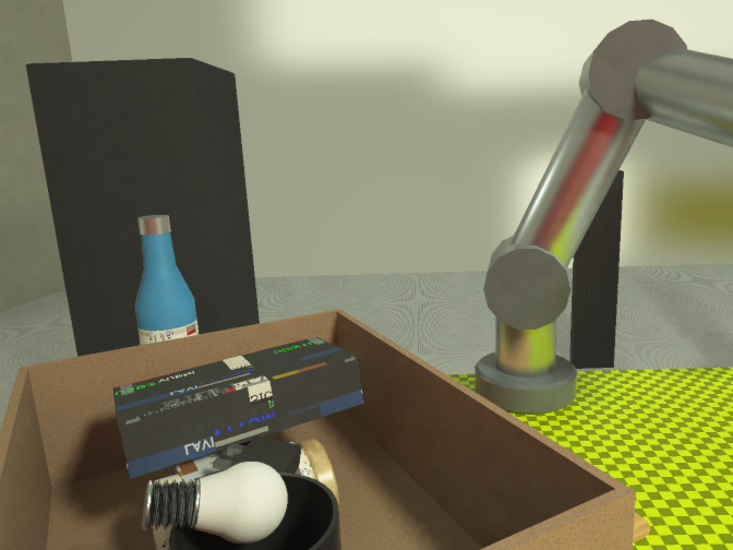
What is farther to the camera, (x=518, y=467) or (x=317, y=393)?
(x=317, y=393)

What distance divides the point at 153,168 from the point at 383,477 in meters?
1.478

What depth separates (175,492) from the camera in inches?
12.36

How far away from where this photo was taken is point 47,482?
52.3 centimetres

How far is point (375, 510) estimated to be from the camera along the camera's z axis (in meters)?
0.476

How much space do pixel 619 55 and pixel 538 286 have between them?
23.8 centimetres

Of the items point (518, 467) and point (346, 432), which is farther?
point (346, 432)

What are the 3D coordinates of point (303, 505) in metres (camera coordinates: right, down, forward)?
(-0.039, 0.144, 0.362)

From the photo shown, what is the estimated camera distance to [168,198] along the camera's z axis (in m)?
1.771

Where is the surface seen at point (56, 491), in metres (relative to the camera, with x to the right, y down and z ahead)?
(-0.279, 0.195, 0.540)

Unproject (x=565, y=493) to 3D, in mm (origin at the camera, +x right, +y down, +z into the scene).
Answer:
(116, 128, 327)

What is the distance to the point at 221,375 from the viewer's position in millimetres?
472

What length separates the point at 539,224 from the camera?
60.0 cm

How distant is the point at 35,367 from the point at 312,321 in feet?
0.828

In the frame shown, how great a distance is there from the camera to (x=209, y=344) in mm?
581

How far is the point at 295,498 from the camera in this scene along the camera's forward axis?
0.363 metres

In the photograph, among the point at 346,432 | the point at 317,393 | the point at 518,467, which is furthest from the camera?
the point at 346,432

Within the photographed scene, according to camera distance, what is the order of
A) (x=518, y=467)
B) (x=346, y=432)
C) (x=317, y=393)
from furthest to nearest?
1. (x=346, y=432)
2. (x=317, y=393)
3. (x=518, y=467)

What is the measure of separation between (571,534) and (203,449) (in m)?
0.264

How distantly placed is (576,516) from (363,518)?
0.770 ft

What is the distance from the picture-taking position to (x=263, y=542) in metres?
0.373

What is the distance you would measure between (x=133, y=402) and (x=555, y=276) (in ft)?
1.347
